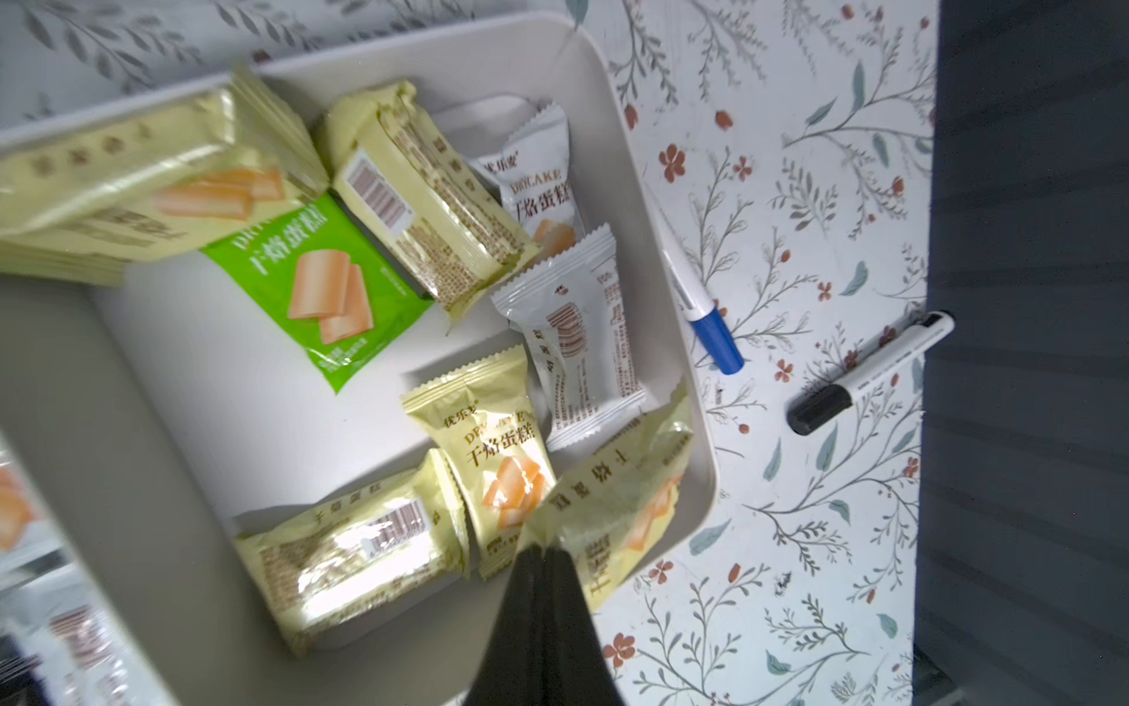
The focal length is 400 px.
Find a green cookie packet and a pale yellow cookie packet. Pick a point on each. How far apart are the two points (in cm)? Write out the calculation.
Green cookie packet: at (303, 260), depth ≈ 14.3 cm
Pale yellow cookie packet: at (374, 542), depth ≈ 15.8 cm
Gap across the image ≈ 10.3 cm
Depth gap = 15.8 - 14.3 = 1.5 cm
Total distance = √(gap across the image² + depth gap²) = √(10.3² + 1.5²) = 10.4 cm
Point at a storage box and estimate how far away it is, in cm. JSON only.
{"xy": [253, 439], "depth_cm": 15.5}
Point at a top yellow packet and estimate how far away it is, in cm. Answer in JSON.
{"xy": [472, 408], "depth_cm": 16.7}
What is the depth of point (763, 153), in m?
0.225
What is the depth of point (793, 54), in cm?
22.5
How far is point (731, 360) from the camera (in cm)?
21.4
